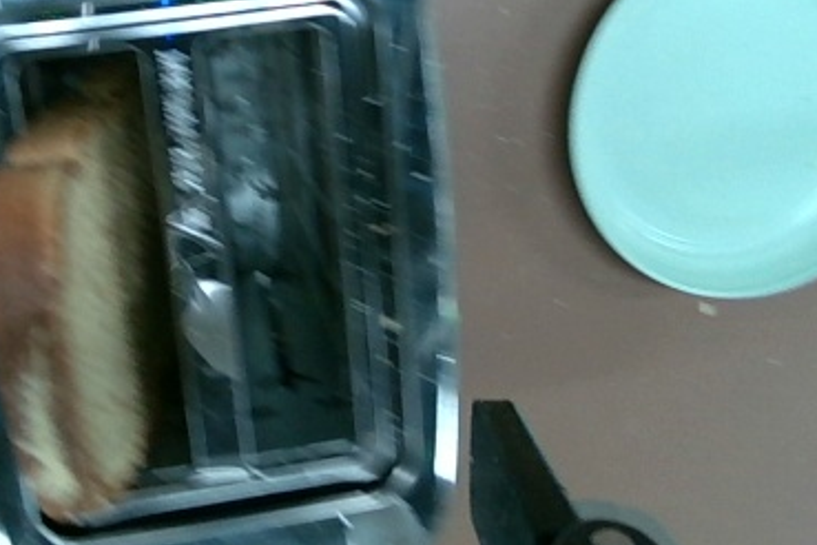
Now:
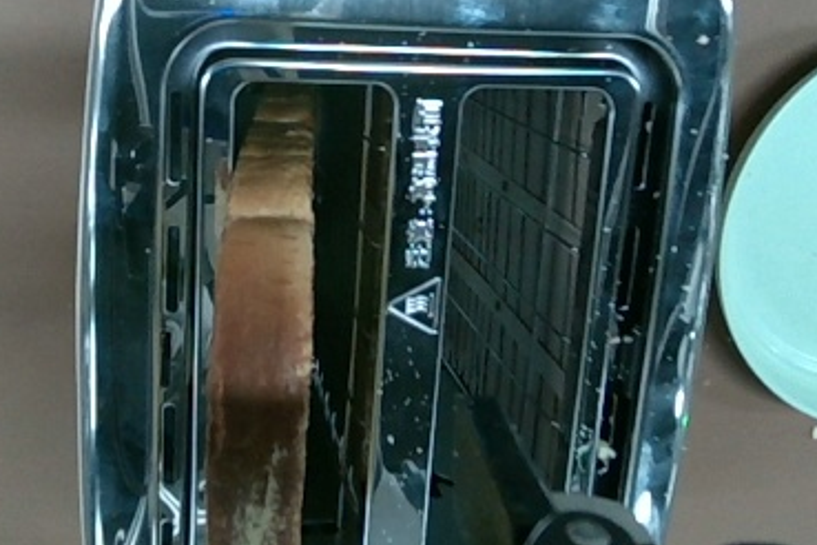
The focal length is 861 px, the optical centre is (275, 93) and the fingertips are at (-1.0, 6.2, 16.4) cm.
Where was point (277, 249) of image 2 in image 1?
[32, 182]
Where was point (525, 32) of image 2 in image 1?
out of view
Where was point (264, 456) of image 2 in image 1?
[31, 338]
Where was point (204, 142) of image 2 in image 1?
out of view
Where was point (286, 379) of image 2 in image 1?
[38, 276]
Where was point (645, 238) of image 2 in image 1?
[378, 140]
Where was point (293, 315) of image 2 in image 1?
[38, 227]
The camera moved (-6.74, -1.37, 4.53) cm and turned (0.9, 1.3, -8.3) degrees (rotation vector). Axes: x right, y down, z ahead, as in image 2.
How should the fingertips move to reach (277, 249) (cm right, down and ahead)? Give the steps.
Same point in image 1: (32, 182)
Lens distortion: small
Corrected for the turn = (32, 182) rotated by (-0.9, -1.3, 8.3) degrees = (-1, 159)
Parallax in x = -1 − 277 = -278 px
Pixels from centre = -1 − 275 = -276 px
Depth = (focal length × move right − pixels from centre × move ahead) ÷ parallax = (861 × (-6.74) − (-276) × 4.53) ÷ (-278) = (-5803.14 − (-1250.28)) ÷ (-278) = -4552.86 ÷ (-278) = 16.4 cm
Right of the camera = (x − centre x) × depth ÷ focal length = (277 − 275) × 16.4 ÷ 861 = 0.0 cm
Down from the camera = (y − centre y) × depth ÷ focal length = (249 − 93) × 16.4 ÷ 861 = 3.0 cm
Offset = (right, down, depth) − fingertips = (0.0, 3.0, 16.4) − (-1.0, 6.2, 16.4) = (1.0, -3.2, 0.0) cm
Is that point where the fingertips would close? no
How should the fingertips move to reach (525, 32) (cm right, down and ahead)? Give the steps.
Same point in image 1: out of view, so can't triangulate
Depth ≈ 19.0 cm
Right of the camera = (x − centre x) × depth ÷ focal length = (525 − 275) × 19.0 ÷ 861 = 5.5 cm
Down from the camera = (y − centre y) × depth ÷ focal length = (32 − 93) × 19.0 ÷ 861 = -1.3 cm
Offset = (right, down, depth) − fingertips = (5.5, -1.3, 19.0) − (-1.0, 6.2, 16.4) = (6.5, -7.5, 2.6) cm
Is that point where the fingertips would close? no
